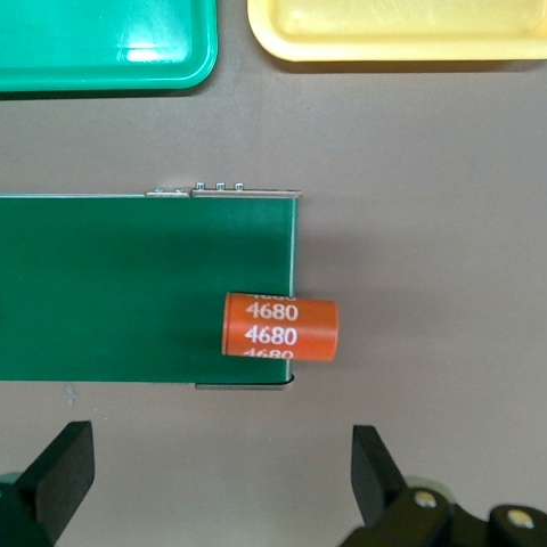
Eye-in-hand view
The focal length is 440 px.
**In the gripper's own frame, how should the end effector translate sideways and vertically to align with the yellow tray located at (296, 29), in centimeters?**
Right 4.6cm / up 23.5cm

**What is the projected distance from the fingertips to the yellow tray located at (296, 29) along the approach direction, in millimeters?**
Roughly 217mm

